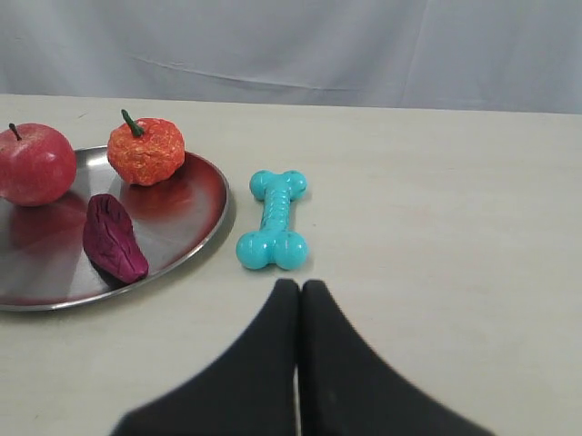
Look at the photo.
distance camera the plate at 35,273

around 37.8 cm

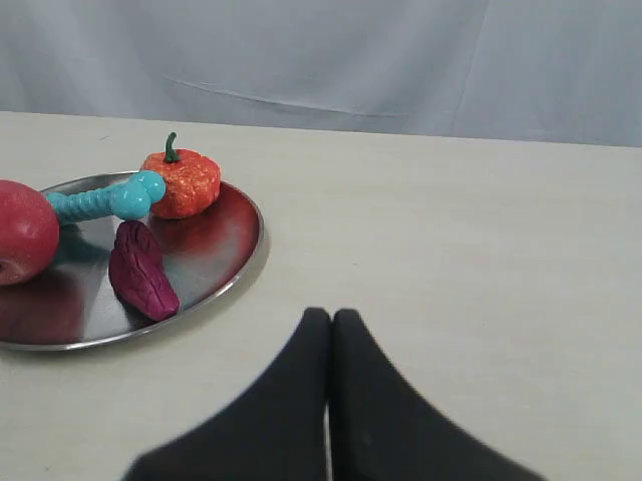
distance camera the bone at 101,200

around 43.5 cm

